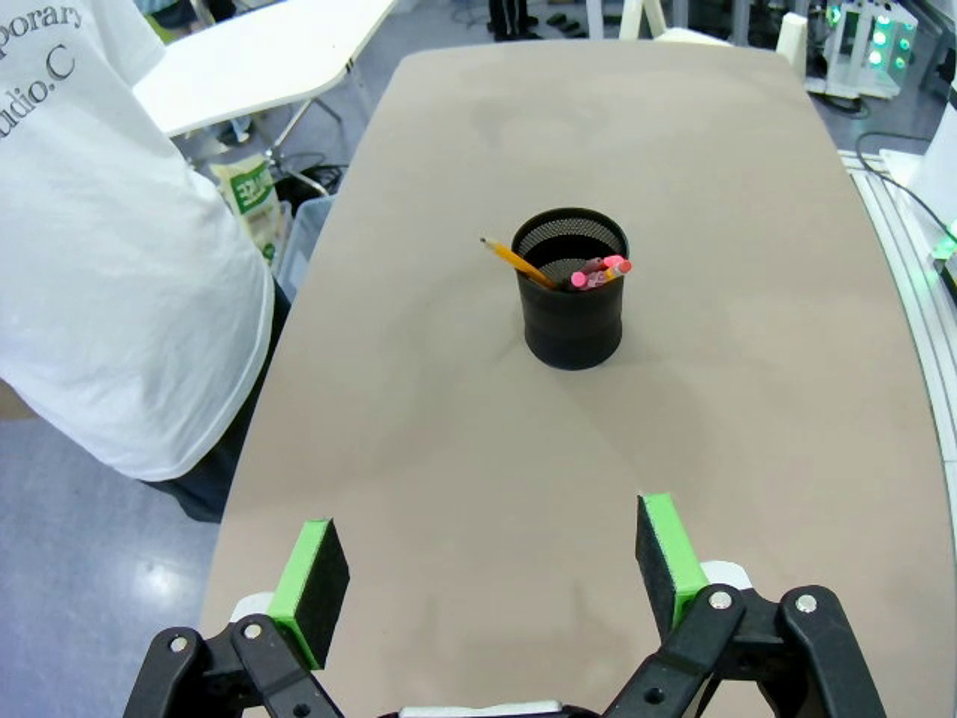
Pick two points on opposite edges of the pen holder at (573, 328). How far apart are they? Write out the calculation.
Physical span ≈ 12.5 cm
Edges: (569, 208), (569, 368)
Apparent span = 368 − 208 = 160 px
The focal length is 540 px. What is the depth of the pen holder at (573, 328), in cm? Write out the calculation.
Depth = focal length × physical span ÷ apparent span = 540 × 12.5 ÷ 160 = 42.2 cm
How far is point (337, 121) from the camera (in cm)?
238.2
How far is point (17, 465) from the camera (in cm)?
176.1
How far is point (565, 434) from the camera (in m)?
0.407
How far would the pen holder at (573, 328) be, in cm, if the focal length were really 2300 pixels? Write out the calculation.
Depth = focal length × physical span ÷ apparent span = 2300 × 12.5 ÷ 160 = 179.7 cm
